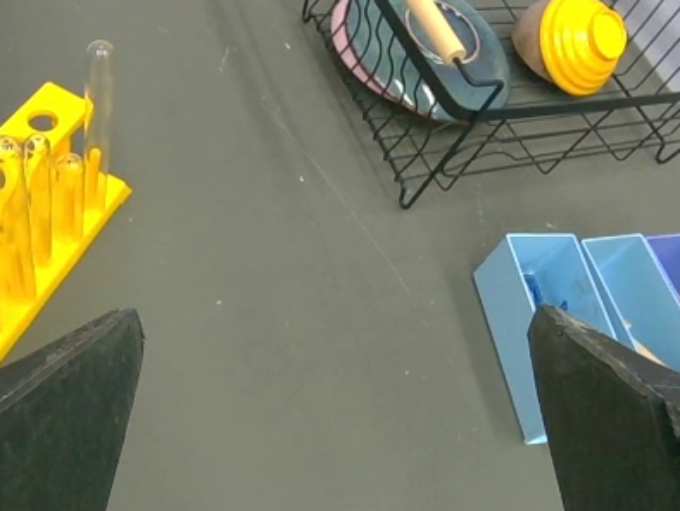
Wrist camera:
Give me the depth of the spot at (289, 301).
22.9 inches

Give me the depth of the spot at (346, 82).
29.2 inches

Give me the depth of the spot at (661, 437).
3.5 inches

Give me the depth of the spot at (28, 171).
17.4 inches

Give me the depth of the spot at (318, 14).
31.0 inches

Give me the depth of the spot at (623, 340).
22.8 inches

